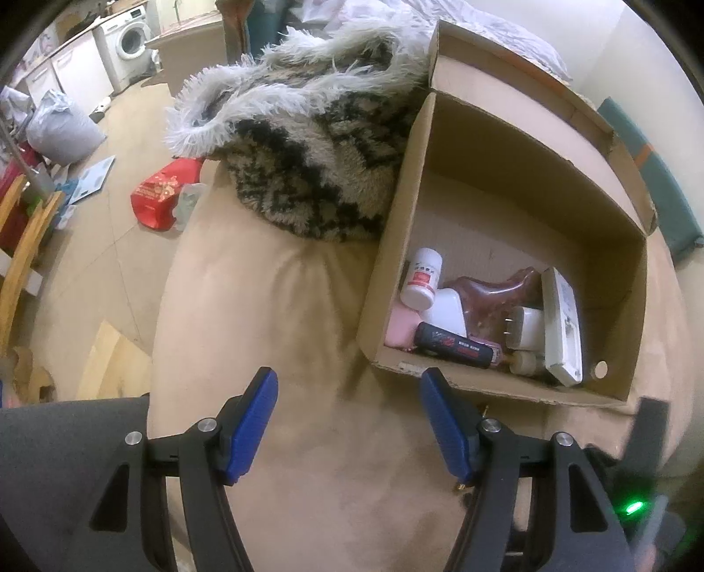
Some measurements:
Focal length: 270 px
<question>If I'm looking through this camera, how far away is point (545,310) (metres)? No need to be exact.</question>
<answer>Estimated at 0.21 m.</answer>
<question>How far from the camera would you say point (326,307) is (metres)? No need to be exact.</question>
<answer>Point (326,307) sits about 0.23 m away.</answer>
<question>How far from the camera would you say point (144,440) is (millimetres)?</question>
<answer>Maybe 60 mm.</answer>
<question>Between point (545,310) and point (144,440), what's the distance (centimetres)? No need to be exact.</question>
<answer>The distance is about 30 cm.</answer>
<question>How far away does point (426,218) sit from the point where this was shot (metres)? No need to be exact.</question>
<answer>The depth is 0.24 m.</answer>
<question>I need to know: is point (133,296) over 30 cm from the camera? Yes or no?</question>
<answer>yes</answer>
